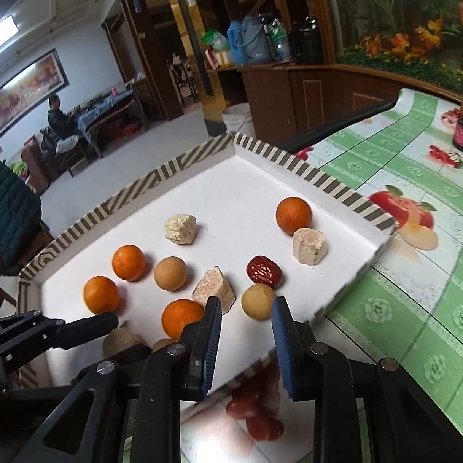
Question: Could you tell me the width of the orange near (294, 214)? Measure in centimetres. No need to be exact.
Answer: 3cm

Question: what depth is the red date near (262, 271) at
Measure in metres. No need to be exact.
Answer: 0.17m

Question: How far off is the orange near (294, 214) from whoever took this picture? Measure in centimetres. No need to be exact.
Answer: 18cm

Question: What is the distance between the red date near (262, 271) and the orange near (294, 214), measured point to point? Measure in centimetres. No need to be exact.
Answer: 5cm

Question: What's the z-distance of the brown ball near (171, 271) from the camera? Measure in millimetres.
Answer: 173mm

